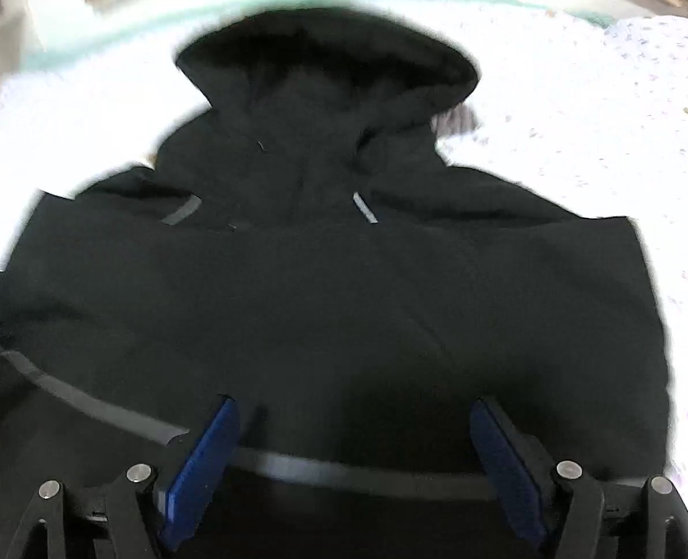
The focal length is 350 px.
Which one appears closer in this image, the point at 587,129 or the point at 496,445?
the point at 496,445

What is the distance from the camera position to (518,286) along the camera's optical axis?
6.02 inches

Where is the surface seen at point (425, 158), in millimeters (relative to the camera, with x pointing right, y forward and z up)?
(65, 274, 100)

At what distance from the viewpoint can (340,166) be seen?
27.9cm

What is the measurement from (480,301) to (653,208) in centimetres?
28.2

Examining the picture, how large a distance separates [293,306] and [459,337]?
74 mm

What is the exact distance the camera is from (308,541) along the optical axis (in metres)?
0.100

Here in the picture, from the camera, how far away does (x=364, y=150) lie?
0.943 ft

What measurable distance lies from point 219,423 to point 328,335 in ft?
0.216

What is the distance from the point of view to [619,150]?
30.6 cm

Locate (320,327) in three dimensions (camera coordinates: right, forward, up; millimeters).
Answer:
(-10, 152, -21)

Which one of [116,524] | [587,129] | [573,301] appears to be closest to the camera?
[116,524]

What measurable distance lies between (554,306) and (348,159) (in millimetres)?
199

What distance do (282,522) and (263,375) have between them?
61 millimetres

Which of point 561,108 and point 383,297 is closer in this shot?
point 383,297

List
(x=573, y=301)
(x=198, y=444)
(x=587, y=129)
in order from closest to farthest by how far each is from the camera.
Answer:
1. (x=198, y=444)
2. (x=573, y=301)
3. (x=587, y=129)

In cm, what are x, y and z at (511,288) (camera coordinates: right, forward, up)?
(7.9, 15.3, -0.3)

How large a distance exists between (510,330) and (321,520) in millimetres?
111

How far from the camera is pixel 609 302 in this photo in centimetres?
14.3

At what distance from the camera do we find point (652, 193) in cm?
26.2

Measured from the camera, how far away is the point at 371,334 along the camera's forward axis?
0.147 meters

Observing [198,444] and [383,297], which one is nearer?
[198,444]

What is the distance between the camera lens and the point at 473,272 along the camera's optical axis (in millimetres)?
159
